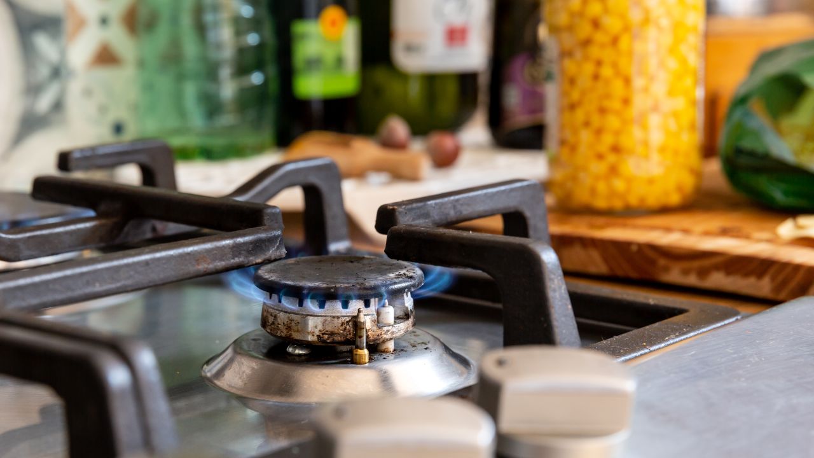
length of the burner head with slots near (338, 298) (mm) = 50
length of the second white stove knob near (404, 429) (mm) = 44
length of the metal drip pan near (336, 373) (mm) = 92
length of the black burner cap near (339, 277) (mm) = 58
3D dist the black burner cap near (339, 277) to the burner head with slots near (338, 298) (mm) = 16
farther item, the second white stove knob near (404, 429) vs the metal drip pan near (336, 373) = metal drip pan
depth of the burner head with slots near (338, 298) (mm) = 498
